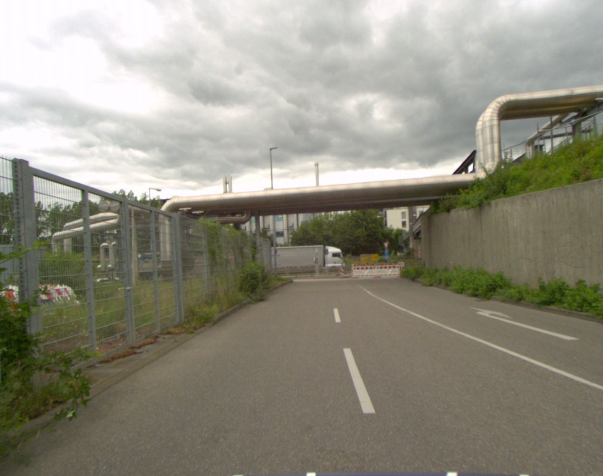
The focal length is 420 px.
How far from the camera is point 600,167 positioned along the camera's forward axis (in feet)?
44.0

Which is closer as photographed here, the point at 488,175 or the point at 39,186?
the point at 39,186

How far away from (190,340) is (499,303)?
9936 mm

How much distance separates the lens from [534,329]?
29.8 feet

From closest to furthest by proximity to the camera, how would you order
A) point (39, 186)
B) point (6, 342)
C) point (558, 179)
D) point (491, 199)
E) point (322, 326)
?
point (6, 342), point (39, 186), point (322, 326), point (558, 179), point (491, 199)

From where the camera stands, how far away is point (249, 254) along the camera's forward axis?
62.2 feet

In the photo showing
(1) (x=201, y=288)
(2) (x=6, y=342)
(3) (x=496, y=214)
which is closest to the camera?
(2) (x=6, y=342)

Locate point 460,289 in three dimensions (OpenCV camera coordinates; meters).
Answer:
(6.43, 2.10, 16.46)

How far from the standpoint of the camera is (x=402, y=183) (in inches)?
913

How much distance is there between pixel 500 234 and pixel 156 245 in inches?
520

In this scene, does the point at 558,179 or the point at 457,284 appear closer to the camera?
the point at 558,179

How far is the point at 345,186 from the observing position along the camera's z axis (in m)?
23.8

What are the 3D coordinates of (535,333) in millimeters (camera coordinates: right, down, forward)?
(5018, 2046, 8607)

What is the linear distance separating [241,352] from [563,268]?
33.9 ft

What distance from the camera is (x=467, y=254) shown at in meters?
19.9

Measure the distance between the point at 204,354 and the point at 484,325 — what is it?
6.49m

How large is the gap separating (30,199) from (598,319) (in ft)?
35.9

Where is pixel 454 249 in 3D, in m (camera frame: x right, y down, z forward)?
(8.22, 0.68, 21.91)

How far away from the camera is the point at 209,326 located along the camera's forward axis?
34.0 ft

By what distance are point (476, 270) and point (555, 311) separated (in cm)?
610

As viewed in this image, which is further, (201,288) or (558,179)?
(558,179)

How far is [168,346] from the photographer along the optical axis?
27.6 ft

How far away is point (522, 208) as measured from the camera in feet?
48.1
